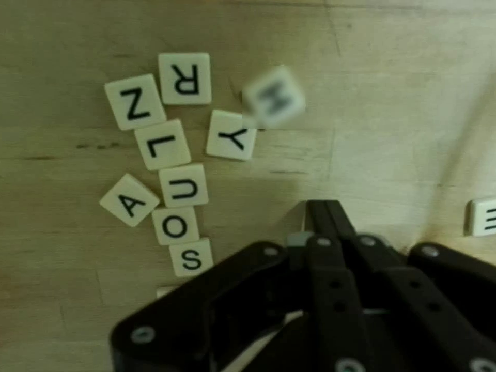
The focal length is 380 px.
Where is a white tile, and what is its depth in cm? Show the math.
Location: (132, 93)
Opposite edges: (129, 78), (141, 126)
Apparent size = √((141 − 129)² + (126 − 78)²) = 49 px
True size ≈ 1.8 cm
Distance = focal length × true size ÷ apparent size = 380 × 1.8 ÷ 49 = 14.0 cm
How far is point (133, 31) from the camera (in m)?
0.137
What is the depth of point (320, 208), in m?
0.156
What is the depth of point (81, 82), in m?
0.144
